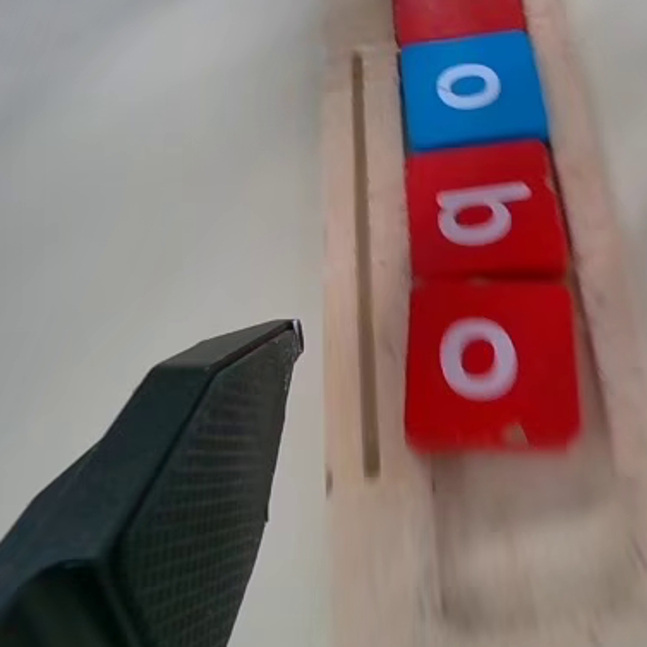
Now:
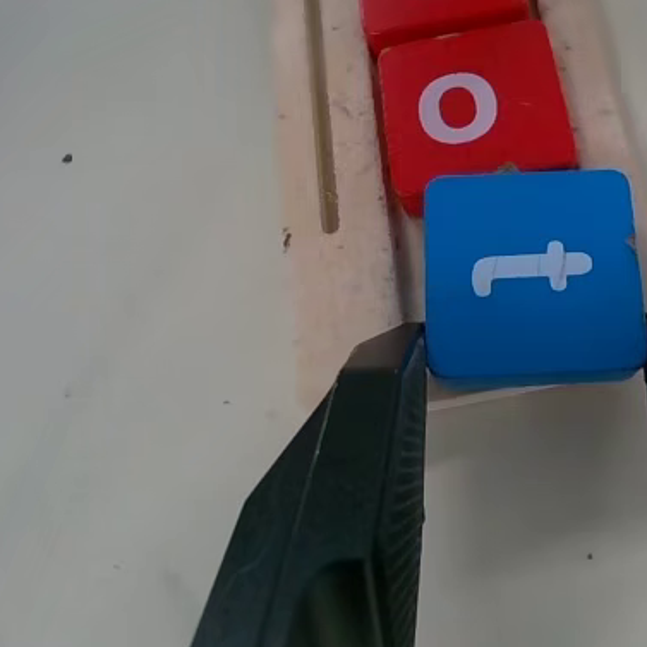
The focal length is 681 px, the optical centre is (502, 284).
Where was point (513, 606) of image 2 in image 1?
out of view
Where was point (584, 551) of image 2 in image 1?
out of view
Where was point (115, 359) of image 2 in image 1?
hidden
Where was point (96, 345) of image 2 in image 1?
hidden
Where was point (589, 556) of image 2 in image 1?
out of view
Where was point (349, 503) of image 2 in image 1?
on the gripper
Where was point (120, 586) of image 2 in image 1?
out of view
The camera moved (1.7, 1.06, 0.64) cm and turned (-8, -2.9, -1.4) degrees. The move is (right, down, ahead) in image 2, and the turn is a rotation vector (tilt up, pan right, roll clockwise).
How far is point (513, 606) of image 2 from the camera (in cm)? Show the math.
In image 1: out of view, so can't triangulate
Depth by eye ≈ 10.4 cm
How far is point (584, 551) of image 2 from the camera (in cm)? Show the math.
In image 1: out of view, so can't triangulate
Depth by eye ≈ 10.6 cm
